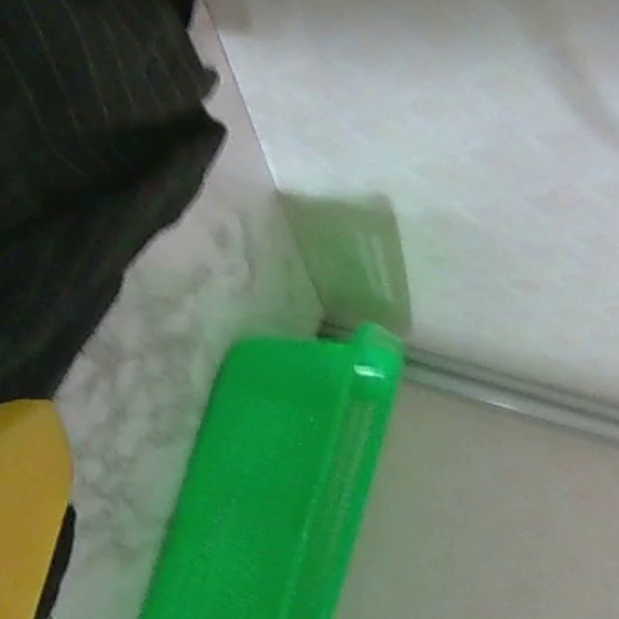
**Question:** When the dark cloth near [2, 82] is dragged toward the photo's centre, which side of it trails, left or right?
**Answer:** left

**Question:** Would you be wrong to say the dark cloth near [2, 82] is in neither the centre nor the right of the picture?
**Answer:** no

